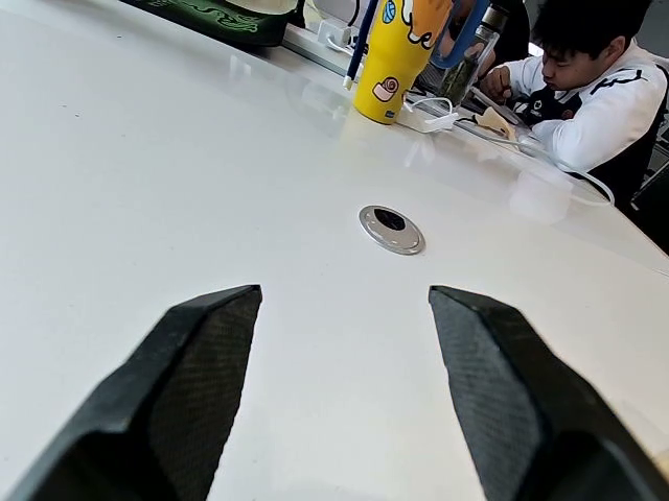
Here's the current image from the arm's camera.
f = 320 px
In three-dimensional space, how far apart are the point at (91, 125) and the point at (193, 67)? Reply in plain English. As the crow flies, the point at (91, 125) to the point at (193, 67) is 19 centimeters.
What's the z-distance of the point at (91, 125) from the camera? Reply in plain English. The depth of the point at (91, 125) is 22 centimeters.
What's the as-the-crow-flies distance from the point at (207, 208) to the point at (35, 315)? Reply in plain English. Between the point at (207, 208) and the point at (35, 315), the distance is 10 centimeters.
Compute the norm of the vector from the point at (37, 32) to the point at (235, 467). Reply in plain English. A straight line from the point at (37, 32) to the point at (235, 467) would be 43 centimeters long.
How far into the scene is the point at (35, 315), counting from the camera? Reply in plain English. Measured from the camera, the point at (35, 315) is 12 centimeters away.
depth of the point at (37, 32)
Reply in plain English. Judging by eye, the point at (37, 32) is 29 centimeters from the camera.
